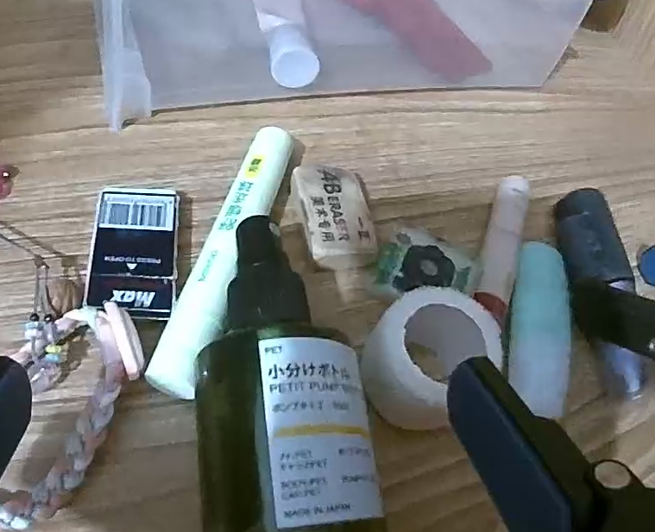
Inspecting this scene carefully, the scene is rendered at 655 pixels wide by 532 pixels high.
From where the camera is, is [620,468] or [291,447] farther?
[291,447]

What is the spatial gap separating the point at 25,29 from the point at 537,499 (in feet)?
0.933

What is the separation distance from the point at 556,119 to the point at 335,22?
155 mm

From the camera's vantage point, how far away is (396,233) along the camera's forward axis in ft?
0.596

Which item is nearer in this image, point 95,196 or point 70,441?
point 70,441

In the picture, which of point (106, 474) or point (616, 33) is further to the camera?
point (616, 33)

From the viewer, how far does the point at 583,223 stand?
0.202 m

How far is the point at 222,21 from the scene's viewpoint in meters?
0.176

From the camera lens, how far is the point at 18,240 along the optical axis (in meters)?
0.156

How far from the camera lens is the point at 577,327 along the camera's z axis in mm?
193

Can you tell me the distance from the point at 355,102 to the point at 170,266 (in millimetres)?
128

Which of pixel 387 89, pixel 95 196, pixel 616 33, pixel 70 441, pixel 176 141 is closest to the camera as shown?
pixel 70 441

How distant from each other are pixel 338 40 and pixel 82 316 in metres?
0.150

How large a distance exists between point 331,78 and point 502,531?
0.627 feet

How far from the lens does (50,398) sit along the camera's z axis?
132 mm

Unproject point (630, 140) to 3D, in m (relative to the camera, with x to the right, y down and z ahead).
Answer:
(0.197, -0.073, 0.293)

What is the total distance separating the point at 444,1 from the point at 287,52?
0.243ft

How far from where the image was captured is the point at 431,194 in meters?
0.216

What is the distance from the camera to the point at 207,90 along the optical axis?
0.204 meters

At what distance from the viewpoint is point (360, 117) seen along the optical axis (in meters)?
0.234

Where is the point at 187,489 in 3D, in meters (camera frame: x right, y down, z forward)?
(-0.035, 0.060, 0.129)

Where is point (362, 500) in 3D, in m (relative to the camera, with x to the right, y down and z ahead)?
(0.009, 0.048, 0.103)

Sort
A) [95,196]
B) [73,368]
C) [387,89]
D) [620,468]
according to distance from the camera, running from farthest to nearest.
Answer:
[387,89]
[95,196]
[73,368]
[620,468]
